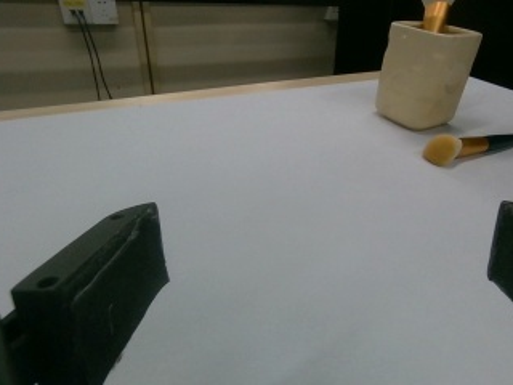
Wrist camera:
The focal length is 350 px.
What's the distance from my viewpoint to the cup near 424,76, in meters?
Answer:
0.379
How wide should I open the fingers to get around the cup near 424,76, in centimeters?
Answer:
9.7
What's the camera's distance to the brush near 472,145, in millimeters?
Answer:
363
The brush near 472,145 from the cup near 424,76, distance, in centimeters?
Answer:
9.1
